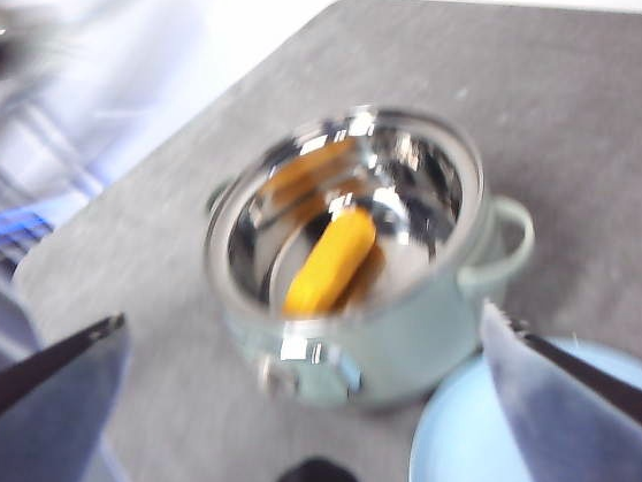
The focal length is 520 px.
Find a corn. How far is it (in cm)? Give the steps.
Location: (329, 260)
Endpoints: (311, 253), (352, 280)
Size in pixels = sqrt((352 - 311)^2 + (280 - 253)^2) = 49 px
Physical size ≈ 4.4 cm
Depth = focal length * physical size / size in pixels = 520 * 4.4 / 49 = 46.7 cm
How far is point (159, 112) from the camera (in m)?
1.375
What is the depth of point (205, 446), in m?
0.467
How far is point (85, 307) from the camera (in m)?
0.657
